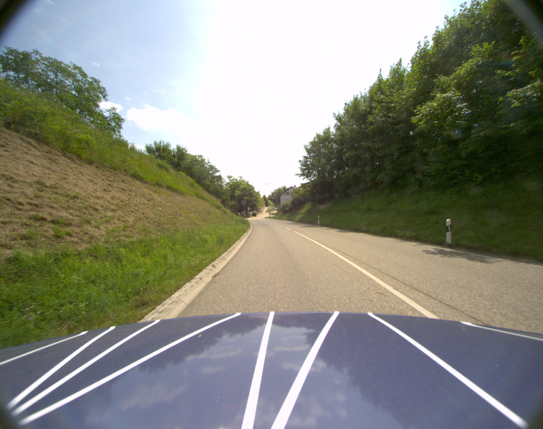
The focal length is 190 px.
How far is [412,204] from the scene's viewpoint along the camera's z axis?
1199 cm

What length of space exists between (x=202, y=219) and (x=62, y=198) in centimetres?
817

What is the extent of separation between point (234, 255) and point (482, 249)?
909 centimetres

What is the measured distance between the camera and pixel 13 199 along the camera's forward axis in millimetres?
3700

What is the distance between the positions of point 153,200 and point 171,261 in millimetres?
5232

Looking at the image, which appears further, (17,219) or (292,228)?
(292,228)

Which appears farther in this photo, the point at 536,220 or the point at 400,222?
the point at 400,222

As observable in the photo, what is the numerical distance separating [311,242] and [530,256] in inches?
293

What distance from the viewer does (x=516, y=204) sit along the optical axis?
7.31 metres

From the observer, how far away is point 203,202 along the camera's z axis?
1951 centimetres

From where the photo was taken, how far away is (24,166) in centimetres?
459

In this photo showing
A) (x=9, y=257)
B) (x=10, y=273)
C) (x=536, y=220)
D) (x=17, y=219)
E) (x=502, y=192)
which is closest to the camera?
(x=10, y=273)

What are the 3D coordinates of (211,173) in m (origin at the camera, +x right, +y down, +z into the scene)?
(-14.18, -10.08, 44.46)

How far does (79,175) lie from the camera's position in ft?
20.4

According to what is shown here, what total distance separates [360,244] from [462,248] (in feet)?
12.0

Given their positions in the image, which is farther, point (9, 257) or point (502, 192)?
point (502, 192)

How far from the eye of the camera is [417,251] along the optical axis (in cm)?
744

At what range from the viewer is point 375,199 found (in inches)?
655

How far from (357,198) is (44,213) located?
21737 millimetres

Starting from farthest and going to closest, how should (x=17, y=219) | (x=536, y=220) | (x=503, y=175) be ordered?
1. (x=503, y=175)
2. (x=536, y=220)
3. (x=17, y=219)

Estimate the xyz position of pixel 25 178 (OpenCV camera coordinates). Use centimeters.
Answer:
(-563, -87, 433)

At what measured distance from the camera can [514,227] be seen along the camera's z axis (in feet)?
22.2

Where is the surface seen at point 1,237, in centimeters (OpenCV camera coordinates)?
(-430, 33, 302)
